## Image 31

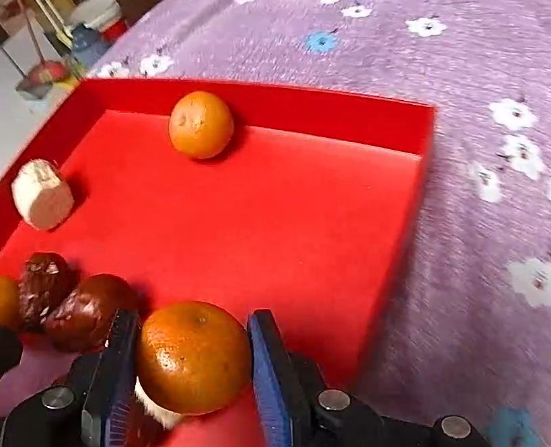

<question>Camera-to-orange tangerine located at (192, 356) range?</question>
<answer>From the viewpoint of this photo, the orange tangerine located at (192, 356) is 103mm away.</answer>
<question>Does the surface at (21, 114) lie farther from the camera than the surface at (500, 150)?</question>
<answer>yep</answer>
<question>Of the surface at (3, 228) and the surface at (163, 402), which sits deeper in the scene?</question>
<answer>Of the surface at (3, 228) and the surface at (163, 402), the one with the larger depth is the surface at (3, 228).</answer>
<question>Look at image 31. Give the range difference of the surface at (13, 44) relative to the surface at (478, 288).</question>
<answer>Measured from the camera, the surface at (13, 44) sits behind the surface at (478, 288) by 2438mm.</answer>
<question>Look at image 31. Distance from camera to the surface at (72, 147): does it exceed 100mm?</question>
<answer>yep</answer>
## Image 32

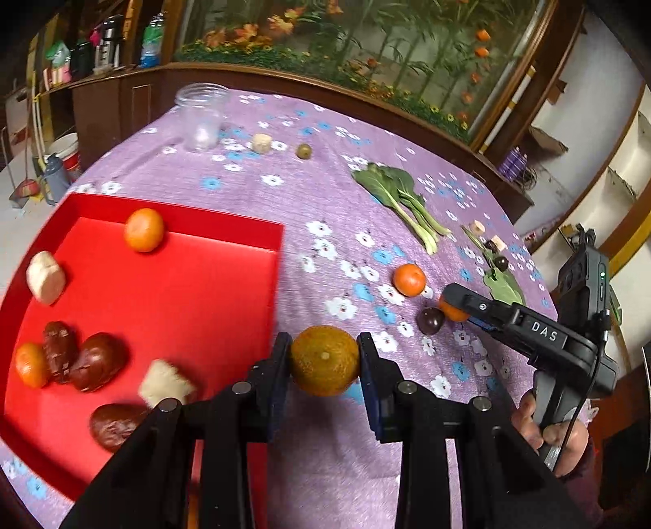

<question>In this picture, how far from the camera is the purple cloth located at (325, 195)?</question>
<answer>The depth of the purple cloth located at (325, 195) is 299mm.</answer>
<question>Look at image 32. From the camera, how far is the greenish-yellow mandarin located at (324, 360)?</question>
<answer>Relative to the camera, the greenish-yellow mandarin located at (324, 360) sits at a depth of 99mm.</answer>
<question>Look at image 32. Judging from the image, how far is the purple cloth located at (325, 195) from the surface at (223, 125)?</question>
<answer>The vector from the purple cloth located at (325, 195) to the surface at (223, 125) has a length of 236mm.</answer>
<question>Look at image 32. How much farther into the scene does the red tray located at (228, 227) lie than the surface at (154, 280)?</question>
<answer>Relative to the surface at (154, 280), the red tray located at (228, 227) is further back by 33mm.</answer>
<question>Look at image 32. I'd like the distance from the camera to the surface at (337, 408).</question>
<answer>The z-distance from the camera to the surface at (337, 408) is 156mm.</answer>
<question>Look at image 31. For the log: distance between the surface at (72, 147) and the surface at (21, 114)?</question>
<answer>The vector from the surface at (72, 147) to the surface at (21, 114) has a length of 2077mm.</answer>
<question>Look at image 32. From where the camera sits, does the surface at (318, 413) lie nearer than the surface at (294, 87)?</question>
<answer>yep</answer>
